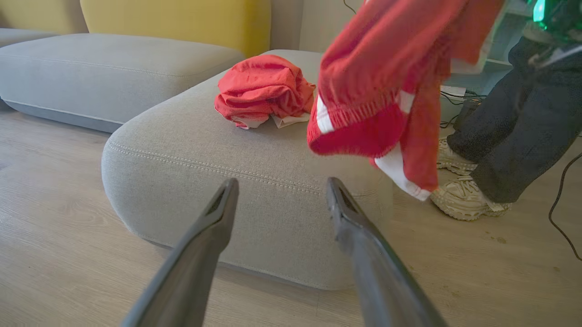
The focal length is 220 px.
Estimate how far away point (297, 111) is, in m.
0.397
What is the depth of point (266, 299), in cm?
52.0
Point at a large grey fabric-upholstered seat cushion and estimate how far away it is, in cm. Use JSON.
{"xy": [178, 149], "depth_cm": 39.2}
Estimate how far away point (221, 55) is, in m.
0.987
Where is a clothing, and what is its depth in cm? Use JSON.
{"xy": [265, 89], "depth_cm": 32.8}
